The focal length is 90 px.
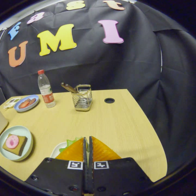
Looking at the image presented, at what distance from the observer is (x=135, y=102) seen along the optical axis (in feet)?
1.467

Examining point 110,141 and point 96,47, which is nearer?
point 110,141

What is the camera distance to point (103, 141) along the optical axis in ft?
0.823

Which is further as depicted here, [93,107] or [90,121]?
[93,107]

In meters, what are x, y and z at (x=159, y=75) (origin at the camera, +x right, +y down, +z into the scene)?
(0.565, -0.235, 0.629)

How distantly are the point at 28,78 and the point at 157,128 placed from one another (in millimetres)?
1405

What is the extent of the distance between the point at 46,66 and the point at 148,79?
93.0cm

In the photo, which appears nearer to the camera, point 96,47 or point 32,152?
point 32,152

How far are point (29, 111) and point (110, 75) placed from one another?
0.676 meters

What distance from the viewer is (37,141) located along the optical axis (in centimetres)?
22.8

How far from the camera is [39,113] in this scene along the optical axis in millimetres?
392

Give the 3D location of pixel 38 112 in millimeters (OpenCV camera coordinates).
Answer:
(-324, 91, 395)

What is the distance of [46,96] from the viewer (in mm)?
409

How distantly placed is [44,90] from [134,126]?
457mm

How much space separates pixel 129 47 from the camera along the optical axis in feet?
1.878

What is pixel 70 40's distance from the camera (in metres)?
0.540

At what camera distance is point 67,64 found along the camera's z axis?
0.646 metres
